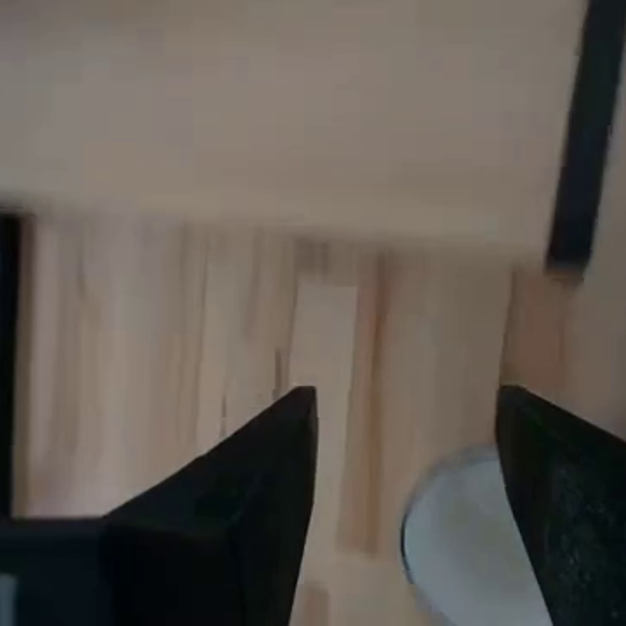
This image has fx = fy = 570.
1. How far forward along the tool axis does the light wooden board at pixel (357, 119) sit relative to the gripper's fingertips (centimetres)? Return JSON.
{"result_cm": 10.8}
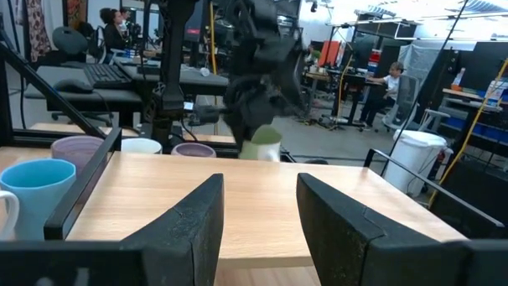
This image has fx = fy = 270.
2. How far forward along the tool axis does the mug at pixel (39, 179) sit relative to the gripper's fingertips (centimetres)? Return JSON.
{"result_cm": 25.6}
